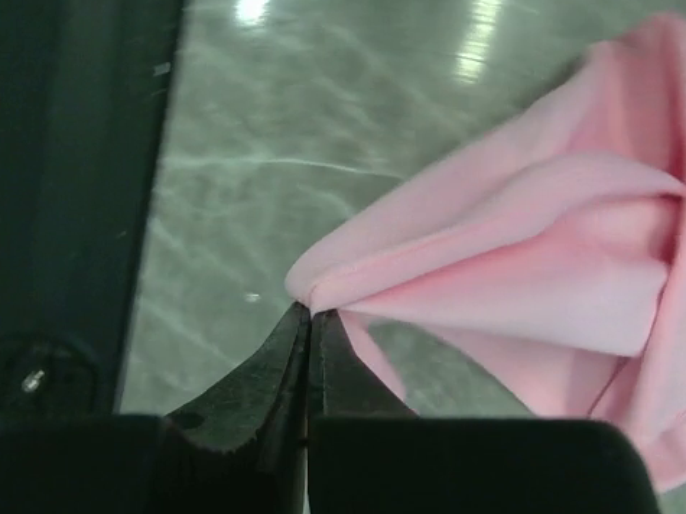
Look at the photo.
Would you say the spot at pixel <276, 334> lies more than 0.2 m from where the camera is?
No.
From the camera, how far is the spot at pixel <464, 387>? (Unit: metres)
Approx. 0.38 m.
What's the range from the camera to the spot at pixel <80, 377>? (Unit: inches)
Approx. 15 in.
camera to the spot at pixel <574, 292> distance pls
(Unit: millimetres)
Approx. 267 mm.
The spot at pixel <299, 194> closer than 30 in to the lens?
Yes.
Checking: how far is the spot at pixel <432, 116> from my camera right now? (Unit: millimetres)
Approx. 336 mm.
